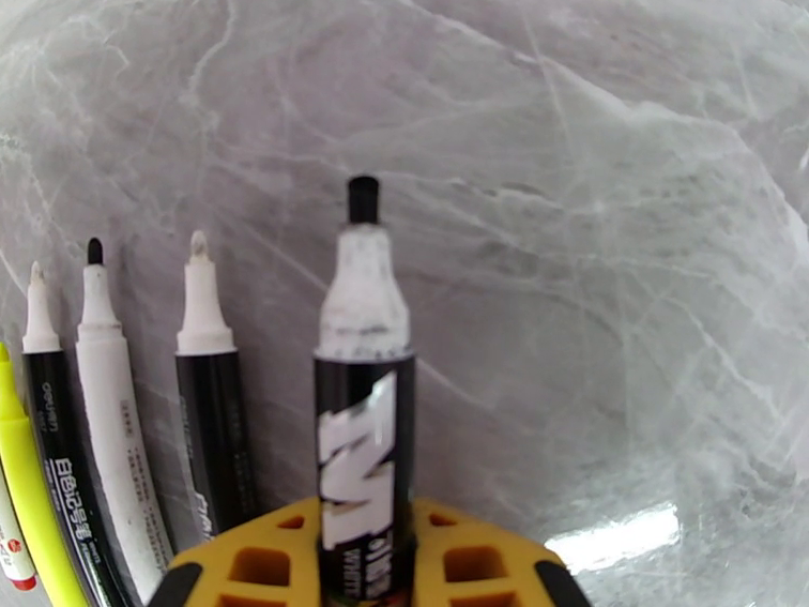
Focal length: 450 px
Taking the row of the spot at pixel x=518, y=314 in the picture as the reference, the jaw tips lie below it.
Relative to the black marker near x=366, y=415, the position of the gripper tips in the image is lower.
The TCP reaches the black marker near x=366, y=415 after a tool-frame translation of 3 mm left, 43 mm up and 14 mm back.
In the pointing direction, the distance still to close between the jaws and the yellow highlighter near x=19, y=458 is 9 mm.
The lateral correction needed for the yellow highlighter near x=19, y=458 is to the left.
